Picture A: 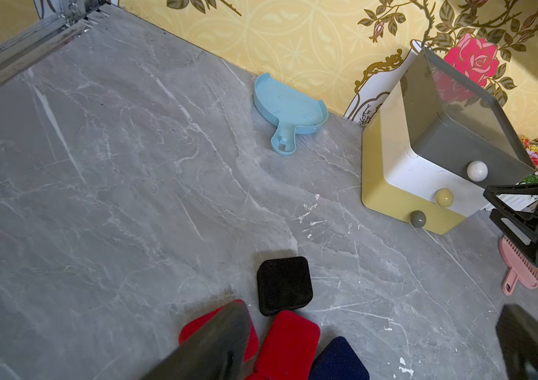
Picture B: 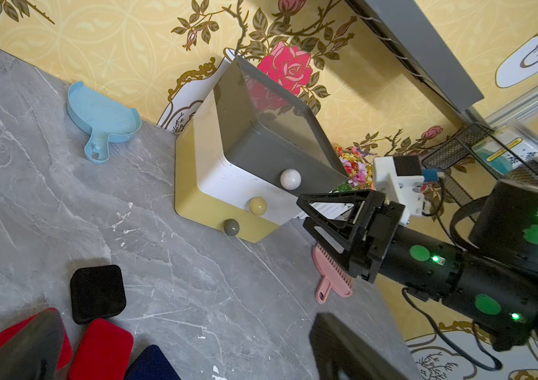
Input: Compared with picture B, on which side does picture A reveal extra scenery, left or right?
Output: left
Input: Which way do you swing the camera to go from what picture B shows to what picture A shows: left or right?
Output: left
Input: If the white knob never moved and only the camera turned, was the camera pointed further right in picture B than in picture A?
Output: yes
